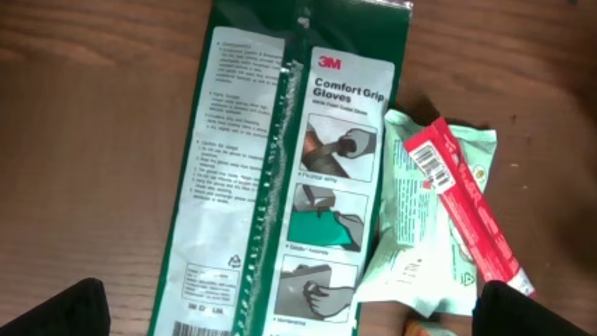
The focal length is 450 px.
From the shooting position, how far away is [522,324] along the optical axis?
0.077 metres

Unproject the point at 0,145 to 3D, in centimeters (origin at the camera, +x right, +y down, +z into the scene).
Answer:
(-19.8, -1.5, 29.3)

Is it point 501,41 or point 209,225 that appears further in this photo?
point 501,41

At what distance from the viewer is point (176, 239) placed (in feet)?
0.960

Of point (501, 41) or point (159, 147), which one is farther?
point (501, 41)

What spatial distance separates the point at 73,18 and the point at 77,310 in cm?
27.3

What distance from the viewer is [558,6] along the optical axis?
0.343 meters

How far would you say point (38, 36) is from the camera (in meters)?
0.298

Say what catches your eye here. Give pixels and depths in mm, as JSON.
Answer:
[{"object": "glove package", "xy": [285, 173], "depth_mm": 301}]

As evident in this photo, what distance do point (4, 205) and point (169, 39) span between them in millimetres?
155

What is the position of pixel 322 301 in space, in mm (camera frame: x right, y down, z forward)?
(16, 87, 301)

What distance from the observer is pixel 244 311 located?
293mm

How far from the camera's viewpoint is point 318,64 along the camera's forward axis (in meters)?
0.307

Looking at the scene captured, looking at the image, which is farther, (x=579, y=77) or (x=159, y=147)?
(x=579, y=77)

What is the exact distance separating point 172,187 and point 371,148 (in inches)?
5.42

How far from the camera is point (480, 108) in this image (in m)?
0.333

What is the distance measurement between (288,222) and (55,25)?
20.7cm

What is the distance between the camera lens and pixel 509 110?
336 mm
